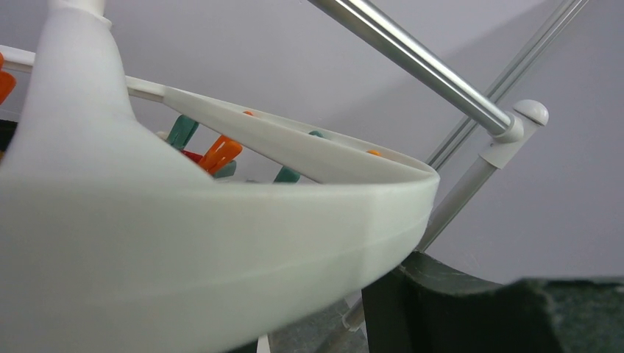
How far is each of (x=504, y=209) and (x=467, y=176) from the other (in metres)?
0.43

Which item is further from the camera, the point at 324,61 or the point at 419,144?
the point at 419,144

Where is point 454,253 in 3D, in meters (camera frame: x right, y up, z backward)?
(0.310, -0.171, -0.715)

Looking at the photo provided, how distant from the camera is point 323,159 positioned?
115 mm

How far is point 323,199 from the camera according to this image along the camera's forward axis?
6.0 cm

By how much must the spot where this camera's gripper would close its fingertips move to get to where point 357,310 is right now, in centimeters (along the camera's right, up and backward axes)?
(5.2, -14.5, -24.0)

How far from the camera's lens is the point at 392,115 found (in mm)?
658

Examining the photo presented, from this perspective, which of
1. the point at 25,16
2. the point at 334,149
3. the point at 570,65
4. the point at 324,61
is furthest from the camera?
the point at 570,65

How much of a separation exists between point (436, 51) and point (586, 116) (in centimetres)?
30.9

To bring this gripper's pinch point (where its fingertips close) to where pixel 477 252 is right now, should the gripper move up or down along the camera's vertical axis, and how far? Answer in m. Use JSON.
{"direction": "down", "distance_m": 0.142}

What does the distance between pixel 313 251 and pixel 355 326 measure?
0.38m

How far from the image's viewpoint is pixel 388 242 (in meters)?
0.08

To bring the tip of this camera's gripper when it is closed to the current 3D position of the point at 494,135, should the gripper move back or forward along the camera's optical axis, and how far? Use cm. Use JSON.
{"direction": "forward", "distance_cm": 12.8}

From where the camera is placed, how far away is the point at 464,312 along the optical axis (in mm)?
45

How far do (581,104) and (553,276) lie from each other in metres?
0.34

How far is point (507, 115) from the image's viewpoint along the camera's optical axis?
26.4 cm

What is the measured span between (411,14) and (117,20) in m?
0.45

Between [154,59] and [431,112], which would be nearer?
[154,59]

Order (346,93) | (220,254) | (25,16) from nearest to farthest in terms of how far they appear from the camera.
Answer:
1. (220,254)
2. (25,16)
3. (346,93)

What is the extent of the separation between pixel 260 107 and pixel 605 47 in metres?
0.67

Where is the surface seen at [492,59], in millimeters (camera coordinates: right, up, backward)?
(380, 255, -682)

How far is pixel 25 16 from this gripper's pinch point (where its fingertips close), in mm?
428

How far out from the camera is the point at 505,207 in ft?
2.17

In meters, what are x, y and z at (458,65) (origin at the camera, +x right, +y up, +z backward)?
(0.295, 0.233, -0.658)

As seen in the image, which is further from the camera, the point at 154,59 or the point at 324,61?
the point at 324,61

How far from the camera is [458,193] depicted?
0.32m

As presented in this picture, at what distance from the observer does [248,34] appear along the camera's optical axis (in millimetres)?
458
